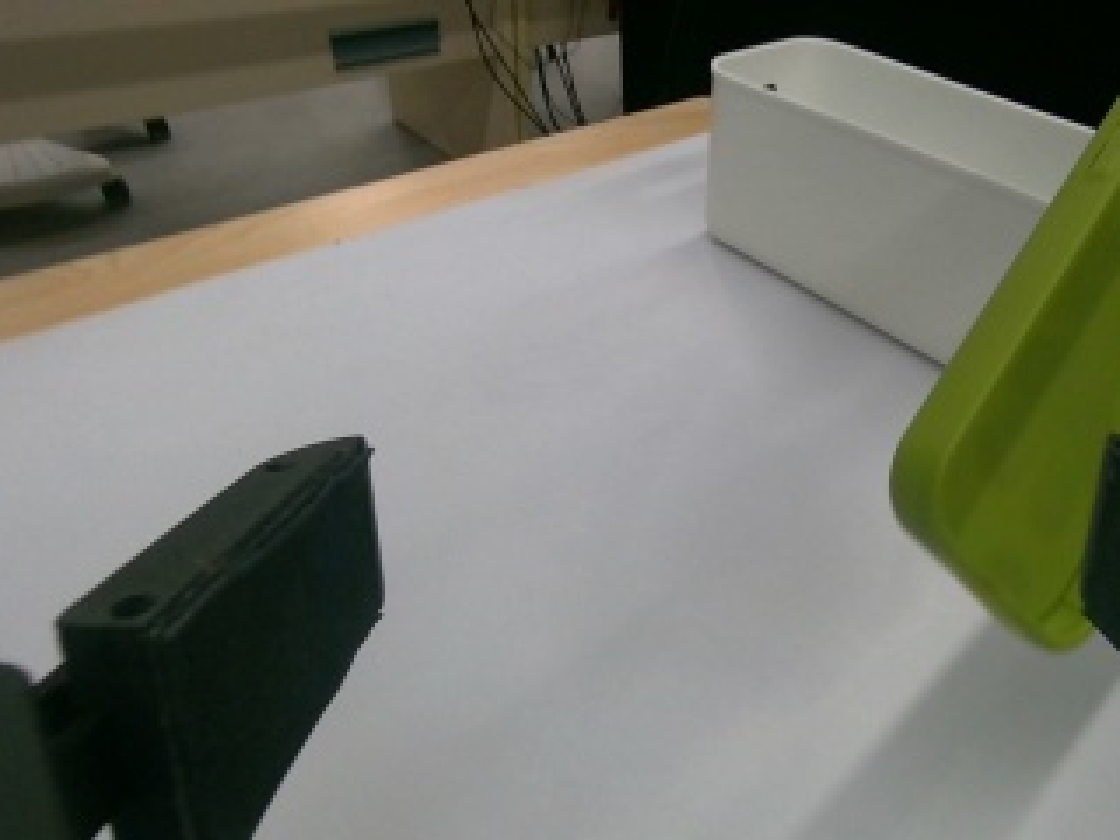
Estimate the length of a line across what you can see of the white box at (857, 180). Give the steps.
Physical size ≈ 12.8 cm
Edges: (802, 282), (918, 70)
Size in pixels = √((918 - 802)² + (282 - 70)²) = 242 px
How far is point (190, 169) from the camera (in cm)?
178.3
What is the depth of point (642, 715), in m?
0.225
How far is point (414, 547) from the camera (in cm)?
26.5
